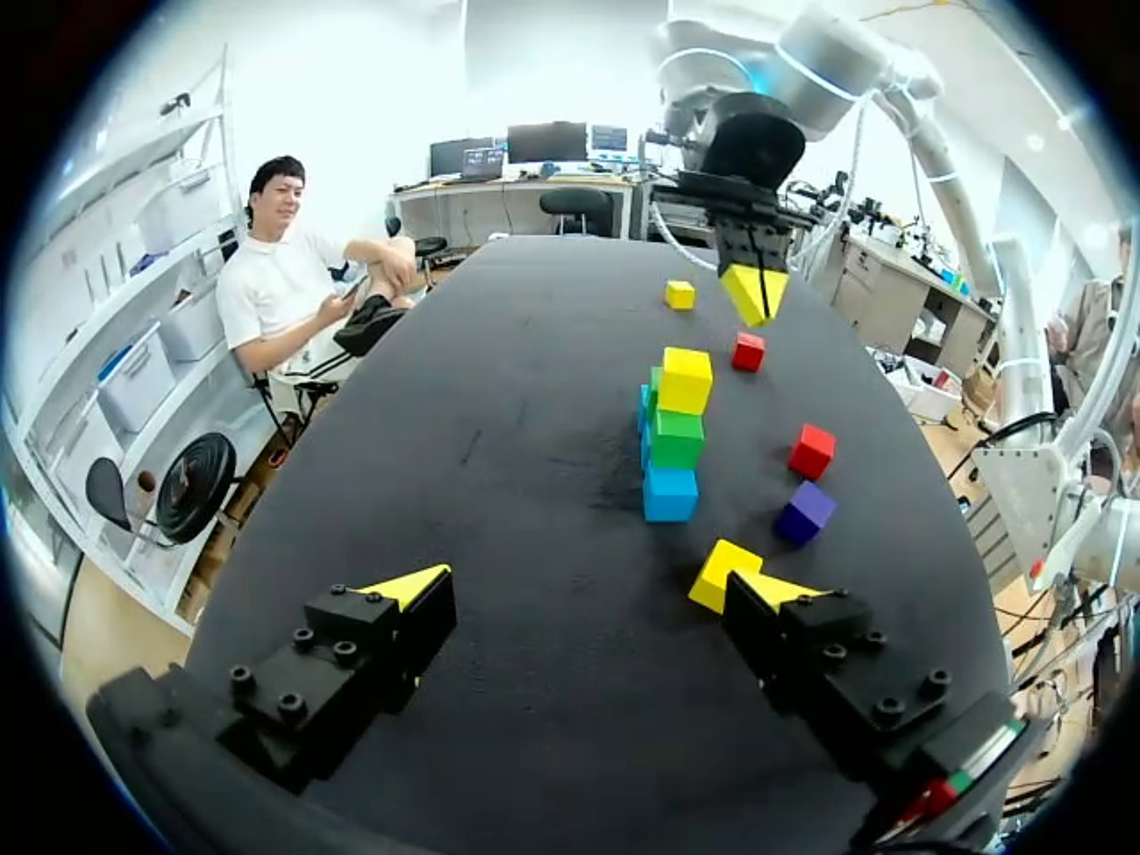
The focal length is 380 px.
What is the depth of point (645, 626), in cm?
19.7
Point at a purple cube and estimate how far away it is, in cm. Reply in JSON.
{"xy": [809, 508], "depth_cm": 22.0}
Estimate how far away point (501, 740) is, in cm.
14.4
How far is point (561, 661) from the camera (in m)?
0.180
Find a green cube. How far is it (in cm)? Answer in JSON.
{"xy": [679, 431], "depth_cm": 22.4}
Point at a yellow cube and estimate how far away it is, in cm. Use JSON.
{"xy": [686, 369], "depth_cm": 22.3}
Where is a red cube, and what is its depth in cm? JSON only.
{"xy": [813, 453], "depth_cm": 26.4}
